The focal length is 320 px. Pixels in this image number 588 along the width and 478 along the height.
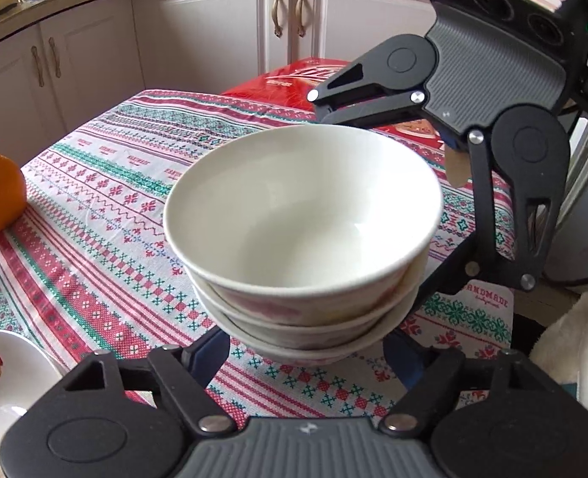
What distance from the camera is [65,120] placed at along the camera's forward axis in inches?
31.19

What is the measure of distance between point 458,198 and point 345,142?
0.171 metres

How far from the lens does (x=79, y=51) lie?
71.3 centimetres

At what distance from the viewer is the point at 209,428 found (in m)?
0.056

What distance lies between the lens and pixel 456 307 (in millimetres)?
187

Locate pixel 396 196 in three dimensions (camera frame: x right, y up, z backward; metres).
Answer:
(0.048, 0.021, -0.144)

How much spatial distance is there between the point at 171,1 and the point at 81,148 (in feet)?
2.497

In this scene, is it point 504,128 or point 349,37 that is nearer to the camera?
point 504,128

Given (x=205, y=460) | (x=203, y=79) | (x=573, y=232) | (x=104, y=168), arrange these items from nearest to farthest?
(x=205, y=460) < (x=104, y=168) < (x=573, y=232) < (x=203, y=79)

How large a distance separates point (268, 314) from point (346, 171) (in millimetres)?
97

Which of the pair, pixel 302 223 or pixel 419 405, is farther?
pixel 302 223

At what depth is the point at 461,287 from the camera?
14.0 cm

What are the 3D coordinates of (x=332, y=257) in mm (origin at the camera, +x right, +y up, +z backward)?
(19, -9, -154)

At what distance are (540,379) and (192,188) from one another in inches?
5.95

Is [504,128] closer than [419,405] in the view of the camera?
No

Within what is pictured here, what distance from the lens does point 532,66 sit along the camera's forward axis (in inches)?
4.16

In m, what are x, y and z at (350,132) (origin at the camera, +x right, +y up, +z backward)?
(0.028, 0.055, -0.154)

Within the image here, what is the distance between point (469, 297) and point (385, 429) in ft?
0.562

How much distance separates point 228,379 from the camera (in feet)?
0.518

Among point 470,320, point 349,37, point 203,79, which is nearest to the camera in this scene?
point 470,320

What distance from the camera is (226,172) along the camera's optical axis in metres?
0.151

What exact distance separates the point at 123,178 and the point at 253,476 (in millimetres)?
321

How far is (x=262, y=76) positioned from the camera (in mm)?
530
